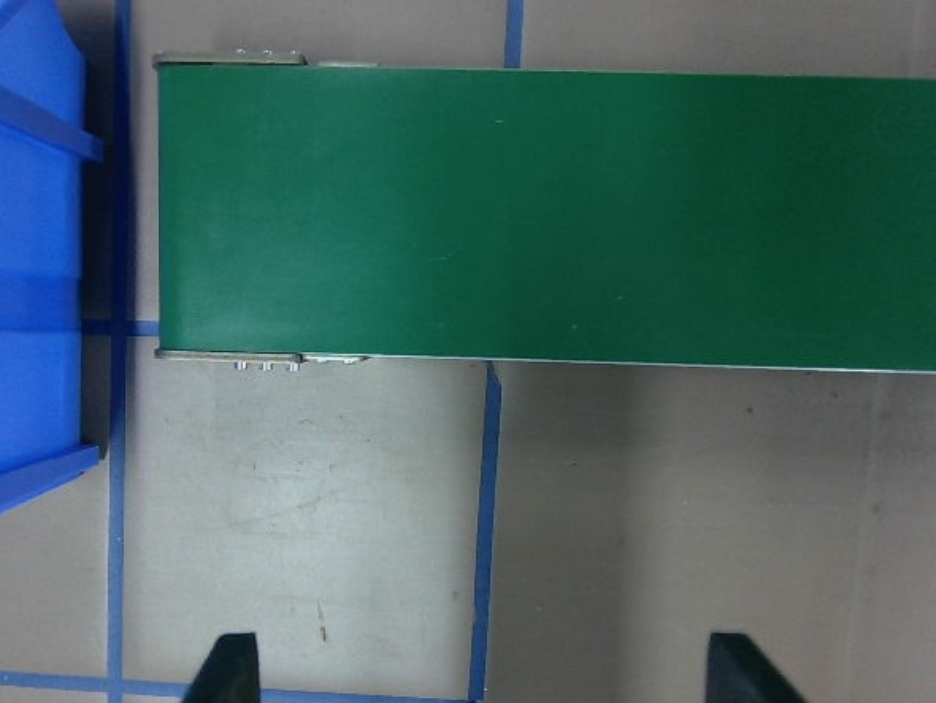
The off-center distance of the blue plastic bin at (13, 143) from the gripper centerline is 227 mm left.
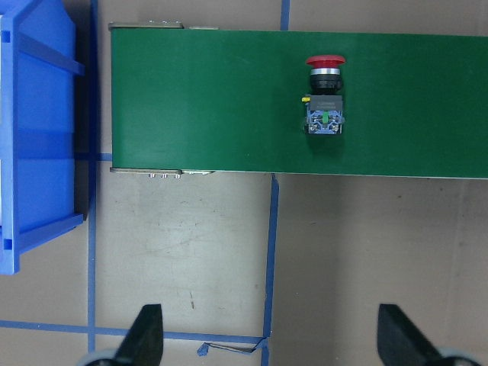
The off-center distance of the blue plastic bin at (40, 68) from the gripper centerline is 228 mm left.
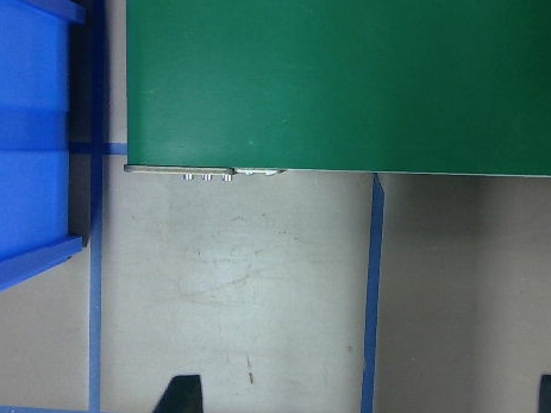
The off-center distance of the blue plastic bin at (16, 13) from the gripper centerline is 228 mm left.
